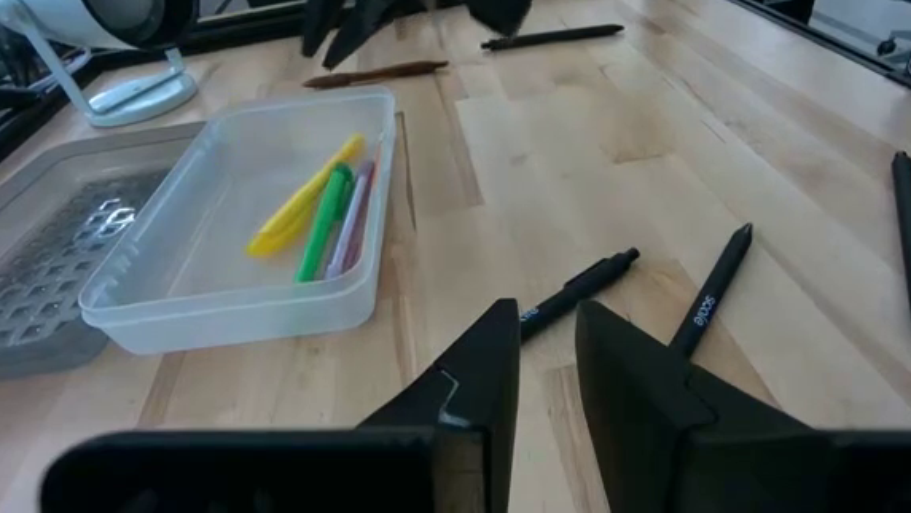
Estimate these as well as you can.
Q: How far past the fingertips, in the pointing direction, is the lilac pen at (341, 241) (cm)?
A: ~19.2 centimeters.
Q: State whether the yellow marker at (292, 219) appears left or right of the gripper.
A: Left.
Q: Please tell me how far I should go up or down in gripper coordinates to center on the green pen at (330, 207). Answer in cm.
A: 4.3 centimeters down.
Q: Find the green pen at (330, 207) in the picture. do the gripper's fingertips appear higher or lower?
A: Lower.
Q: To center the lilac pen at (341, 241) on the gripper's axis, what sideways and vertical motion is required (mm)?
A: 106 millimeters left and 56 millimeters down.
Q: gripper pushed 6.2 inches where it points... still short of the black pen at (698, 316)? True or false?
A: False.
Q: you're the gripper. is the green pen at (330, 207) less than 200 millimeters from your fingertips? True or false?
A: False.
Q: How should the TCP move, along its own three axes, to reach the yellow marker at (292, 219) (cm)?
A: 14.2 centimeters left, 4.9 centimeters down and 21.1 centimeters forward.
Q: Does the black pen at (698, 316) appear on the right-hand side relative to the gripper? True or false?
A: True.
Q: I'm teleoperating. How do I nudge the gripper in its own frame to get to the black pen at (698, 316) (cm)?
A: 8.1 centimeters right, 6.2 centimeters down and 11.3 centimeters forward.
